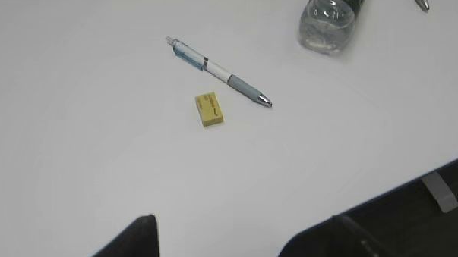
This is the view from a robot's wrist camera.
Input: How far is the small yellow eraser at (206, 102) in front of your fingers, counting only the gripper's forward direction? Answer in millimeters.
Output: 272 mm from the fingertips.
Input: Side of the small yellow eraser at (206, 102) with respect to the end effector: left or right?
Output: For the small yellow eraser at (206, 102), it's left.
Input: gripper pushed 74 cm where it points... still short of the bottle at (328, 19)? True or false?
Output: False.
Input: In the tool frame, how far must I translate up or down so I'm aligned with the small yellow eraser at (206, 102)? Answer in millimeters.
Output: Go 27 mm down.
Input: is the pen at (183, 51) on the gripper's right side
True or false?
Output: False.
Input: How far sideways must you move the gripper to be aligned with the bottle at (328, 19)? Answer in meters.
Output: 0.096 m to the right, more or less.
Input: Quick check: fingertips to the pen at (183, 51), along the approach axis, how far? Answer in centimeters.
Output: Close to 32.8 cm.
